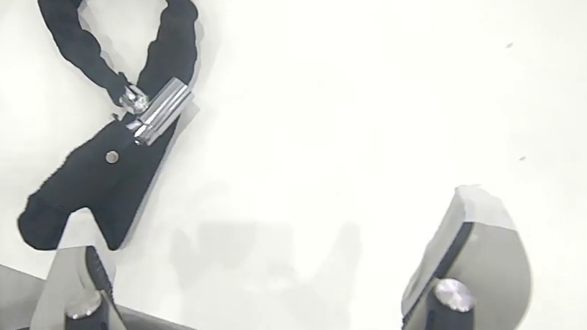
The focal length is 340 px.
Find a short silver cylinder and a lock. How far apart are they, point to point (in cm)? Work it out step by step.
Short silver cylinder: pixel (164, 107), depth ≈ 21.1 cm
Lock: pixel (111, 65), depth ≈ 23.8 cm
Difference in the image plane ≈ 5.8 cm
Depth difference = 23.8 - 21.1 = 2.7 cm
Distance = √(difference in the image plane² + depth difference²) = √(5.8² + 2.7²) = 6.4 cm
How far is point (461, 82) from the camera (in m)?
0.247
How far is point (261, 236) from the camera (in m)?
0.243
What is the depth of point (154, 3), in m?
0.240
